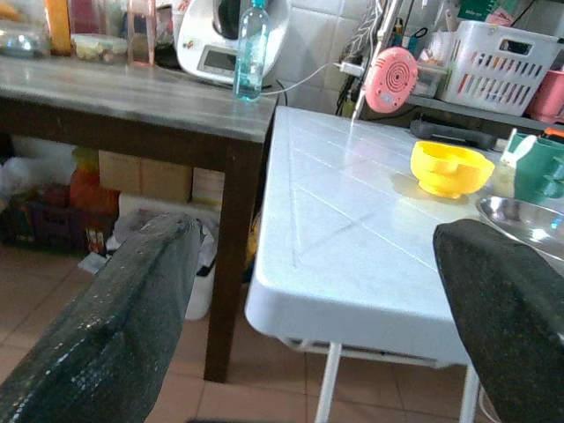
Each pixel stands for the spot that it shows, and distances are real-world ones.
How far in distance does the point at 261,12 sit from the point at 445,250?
837 mm

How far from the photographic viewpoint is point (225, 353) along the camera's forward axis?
0.928 metres

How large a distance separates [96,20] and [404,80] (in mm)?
968

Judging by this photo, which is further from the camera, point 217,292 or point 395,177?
point 217,292

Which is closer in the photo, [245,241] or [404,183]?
[404,183]

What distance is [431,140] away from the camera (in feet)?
2.845

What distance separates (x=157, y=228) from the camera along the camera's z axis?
0.274 feet

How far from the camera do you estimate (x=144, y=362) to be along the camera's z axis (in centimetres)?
6.7

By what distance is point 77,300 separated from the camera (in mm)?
61

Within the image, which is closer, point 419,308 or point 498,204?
point 419,308

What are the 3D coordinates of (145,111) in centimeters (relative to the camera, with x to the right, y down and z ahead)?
(-24.3, -17.1, 63.7)

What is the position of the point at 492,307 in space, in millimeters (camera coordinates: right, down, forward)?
(43, 21, 74)

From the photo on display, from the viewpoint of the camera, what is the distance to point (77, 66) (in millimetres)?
902

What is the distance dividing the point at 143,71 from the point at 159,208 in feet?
1.421

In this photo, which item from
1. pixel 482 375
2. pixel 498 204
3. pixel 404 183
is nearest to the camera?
pixel 482 375

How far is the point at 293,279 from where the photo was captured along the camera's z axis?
0.251 meters

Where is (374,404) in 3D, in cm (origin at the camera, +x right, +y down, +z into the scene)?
(26.2, 55.9, 101.0)

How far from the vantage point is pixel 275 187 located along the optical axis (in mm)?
415

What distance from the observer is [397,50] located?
839mm

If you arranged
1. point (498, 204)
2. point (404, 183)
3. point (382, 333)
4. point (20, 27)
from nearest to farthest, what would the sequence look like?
1. point (382, 333)
2. point (498, 204)
3. point (404, 183)
4. point (20, 27)

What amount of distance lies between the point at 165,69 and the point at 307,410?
1063 millimetres

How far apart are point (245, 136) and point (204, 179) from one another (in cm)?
62.4

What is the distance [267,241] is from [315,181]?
0.182 meters
